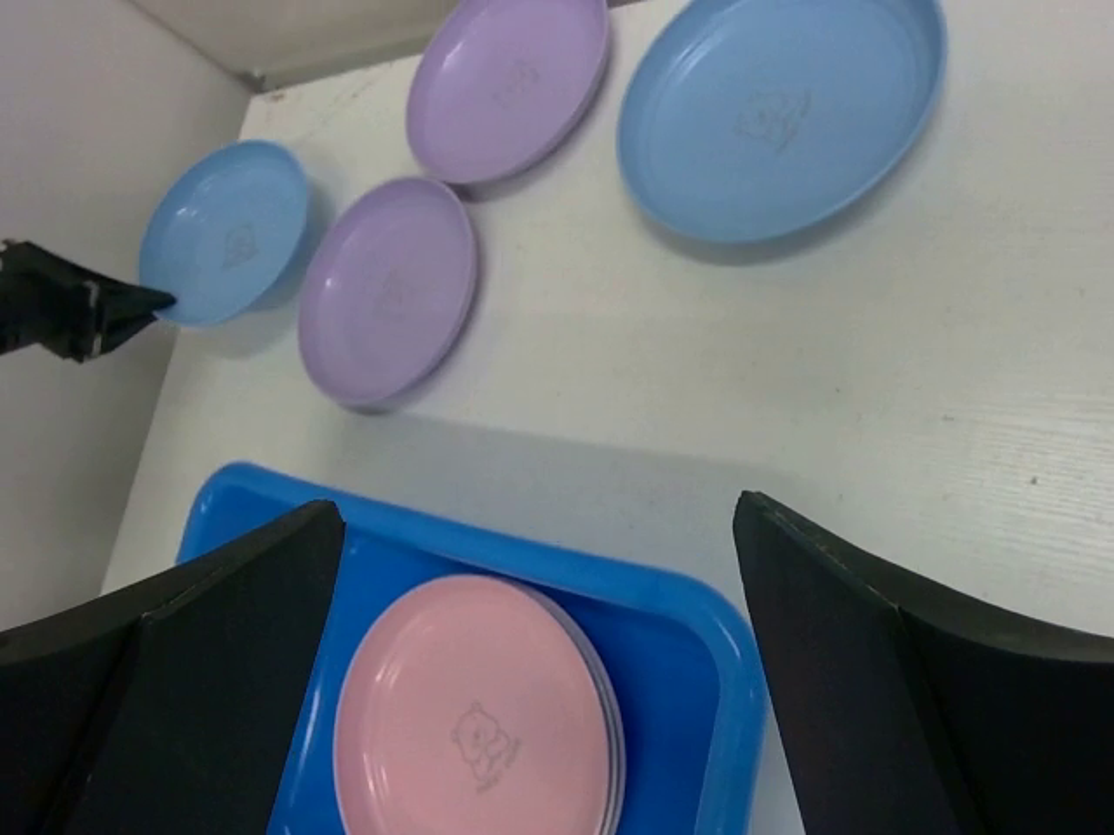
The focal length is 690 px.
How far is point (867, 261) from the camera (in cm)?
38.4
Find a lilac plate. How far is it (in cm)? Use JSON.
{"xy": [389, 291], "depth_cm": 58.8}
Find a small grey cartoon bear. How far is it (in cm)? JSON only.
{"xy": [481, 740], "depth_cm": 42.0}
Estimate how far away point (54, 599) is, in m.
0.78
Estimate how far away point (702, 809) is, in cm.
25.2
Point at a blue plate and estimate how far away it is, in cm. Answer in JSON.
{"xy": [771, 108], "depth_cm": 43.2}
